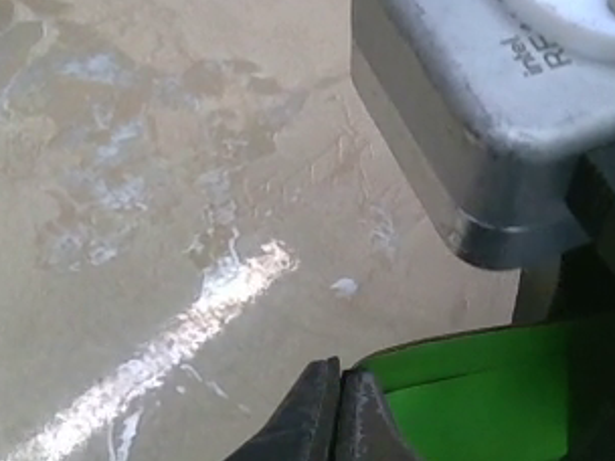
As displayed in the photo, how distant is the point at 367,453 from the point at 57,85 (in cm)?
25.5

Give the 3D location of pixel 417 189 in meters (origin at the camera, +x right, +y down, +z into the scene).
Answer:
(0.014, -0.005, 0.098)

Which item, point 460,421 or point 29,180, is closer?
point 460,421

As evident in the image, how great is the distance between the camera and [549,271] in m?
0.165

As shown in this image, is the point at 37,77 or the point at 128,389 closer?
the point at 128,389

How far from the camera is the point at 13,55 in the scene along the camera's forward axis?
31.6cm

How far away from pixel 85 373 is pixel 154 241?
0.178 feet

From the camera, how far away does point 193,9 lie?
35.0cm

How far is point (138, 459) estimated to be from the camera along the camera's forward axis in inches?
10.28

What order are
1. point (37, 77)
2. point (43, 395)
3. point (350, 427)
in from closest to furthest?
point (350, 427), point (43, 395), point (37, 77)

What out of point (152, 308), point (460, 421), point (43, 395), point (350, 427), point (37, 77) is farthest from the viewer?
point (37, 77)

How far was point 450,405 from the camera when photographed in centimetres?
16.9

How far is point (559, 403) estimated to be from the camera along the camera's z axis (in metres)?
0.178

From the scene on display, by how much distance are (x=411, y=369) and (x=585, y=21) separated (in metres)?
0.099

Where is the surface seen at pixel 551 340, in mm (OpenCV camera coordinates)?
(55, 25, 173)

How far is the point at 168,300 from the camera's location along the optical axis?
11.35 inches

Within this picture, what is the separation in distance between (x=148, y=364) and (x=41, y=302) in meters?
0.042

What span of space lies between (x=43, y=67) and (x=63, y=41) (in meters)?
0.015

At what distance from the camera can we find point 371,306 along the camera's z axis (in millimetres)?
308

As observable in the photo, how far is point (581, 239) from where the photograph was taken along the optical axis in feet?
0.300

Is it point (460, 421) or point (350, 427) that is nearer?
point (350, 427)

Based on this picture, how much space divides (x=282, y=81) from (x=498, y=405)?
0.207m

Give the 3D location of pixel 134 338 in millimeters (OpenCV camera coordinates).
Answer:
(-59, 38, 279)
